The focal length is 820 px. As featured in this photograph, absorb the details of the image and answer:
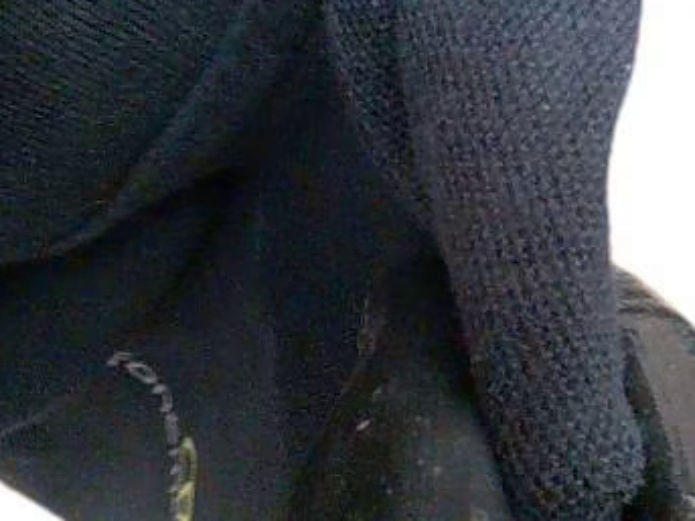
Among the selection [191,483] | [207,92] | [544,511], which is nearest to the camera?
[544,511]

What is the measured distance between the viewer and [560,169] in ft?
0.197

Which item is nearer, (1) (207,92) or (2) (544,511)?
(2) (544,511)

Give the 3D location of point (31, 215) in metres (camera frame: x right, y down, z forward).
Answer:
(-0.039, -0.005, 0.101)

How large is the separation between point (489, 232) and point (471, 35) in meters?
0.015

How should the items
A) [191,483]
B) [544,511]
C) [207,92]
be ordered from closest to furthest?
[544,511] < [207,92] < [191,483]

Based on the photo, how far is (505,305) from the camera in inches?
2.40

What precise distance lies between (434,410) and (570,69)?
2.8 centimetres

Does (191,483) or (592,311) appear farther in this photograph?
(191,483)

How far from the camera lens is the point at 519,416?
0.198 ft

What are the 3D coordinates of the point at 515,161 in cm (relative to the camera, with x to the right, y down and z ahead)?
(1.3, -0.7, 6.0)

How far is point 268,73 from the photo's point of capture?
87 millimetres

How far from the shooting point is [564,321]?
6.0 centimetres

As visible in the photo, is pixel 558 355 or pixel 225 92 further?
pixel 225 92

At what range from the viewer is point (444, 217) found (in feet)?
0.209

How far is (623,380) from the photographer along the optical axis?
6.2cm

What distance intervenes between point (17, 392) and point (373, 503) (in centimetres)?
11.3

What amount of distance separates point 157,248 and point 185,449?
0.198 ft

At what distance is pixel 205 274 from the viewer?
0.444 ft

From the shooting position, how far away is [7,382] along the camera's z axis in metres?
0.150

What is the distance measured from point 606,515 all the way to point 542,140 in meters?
0.028

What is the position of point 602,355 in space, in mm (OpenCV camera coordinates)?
(19, 7, 61)
